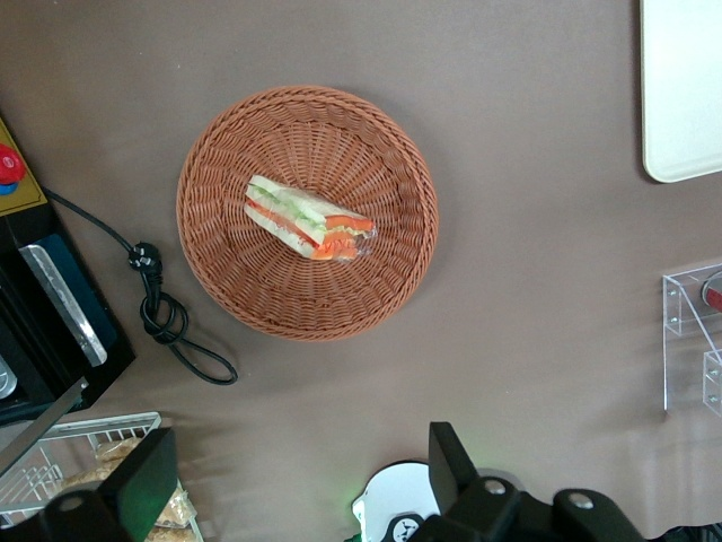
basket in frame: True.
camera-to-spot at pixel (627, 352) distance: 0.607 m.
